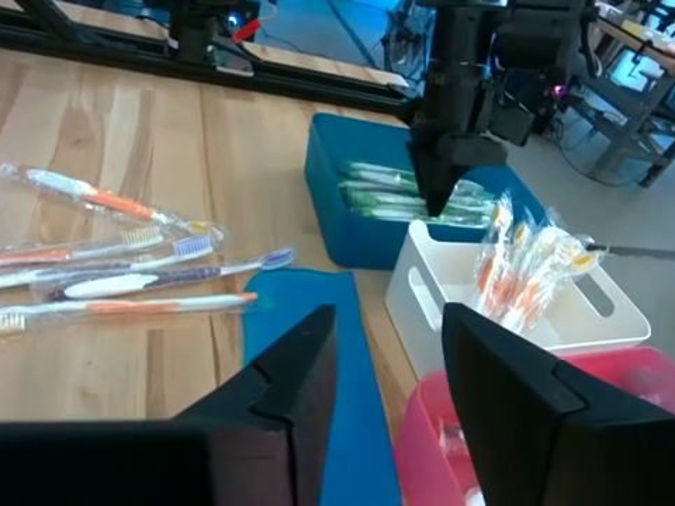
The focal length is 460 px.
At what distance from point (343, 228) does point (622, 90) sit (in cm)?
333.1

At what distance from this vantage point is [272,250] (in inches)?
16.77

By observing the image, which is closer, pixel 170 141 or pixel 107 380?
pixel 107 380

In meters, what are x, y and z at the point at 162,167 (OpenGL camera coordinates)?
(-0.176, 0.086, -0.469)

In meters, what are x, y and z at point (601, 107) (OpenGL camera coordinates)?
(1.886, 1.041, -3.176)

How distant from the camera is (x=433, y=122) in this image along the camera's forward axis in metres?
0.431

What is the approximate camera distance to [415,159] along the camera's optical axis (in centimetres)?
47.6

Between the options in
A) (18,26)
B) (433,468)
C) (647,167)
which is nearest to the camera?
(433,468)

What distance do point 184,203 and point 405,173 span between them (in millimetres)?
262

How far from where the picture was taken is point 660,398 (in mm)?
370

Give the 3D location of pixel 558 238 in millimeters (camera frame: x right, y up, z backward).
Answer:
(210, 14, -425)

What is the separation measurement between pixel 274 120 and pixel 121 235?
295 millimetres

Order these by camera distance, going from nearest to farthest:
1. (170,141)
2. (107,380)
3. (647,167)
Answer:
(107,380) < (170,141) < (647,167)

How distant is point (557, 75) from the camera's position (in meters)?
0.380

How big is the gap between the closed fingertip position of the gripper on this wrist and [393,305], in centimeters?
29.6

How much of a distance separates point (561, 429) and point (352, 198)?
0.447 meters

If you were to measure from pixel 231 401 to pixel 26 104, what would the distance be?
0.543 metres

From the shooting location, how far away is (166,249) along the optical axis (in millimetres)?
382

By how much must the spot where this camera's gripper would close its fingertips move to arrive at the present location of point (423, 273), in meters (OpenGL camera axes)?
(0.052, 0.002, -0.243)

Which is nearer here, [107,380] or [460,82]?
[107,380]

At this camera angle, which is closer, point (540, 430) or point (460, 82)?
point (540, 430)

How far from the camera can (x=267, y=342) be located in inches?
13.71

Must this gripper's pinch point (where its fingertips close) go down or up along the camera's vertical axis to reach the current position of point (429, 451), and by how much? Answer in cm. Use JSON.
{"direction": "down", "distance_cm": 9.6}

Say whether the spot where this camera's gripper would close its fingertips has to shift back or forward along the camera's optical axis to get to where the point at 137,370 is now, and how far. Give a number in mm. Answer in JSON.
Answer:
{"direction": "forward", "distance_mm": 197}

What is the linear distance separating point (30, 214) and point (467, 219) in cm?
42.2

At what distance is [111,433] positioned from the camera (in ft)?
0.118

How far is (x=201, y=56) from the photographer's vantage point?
24.19 inches
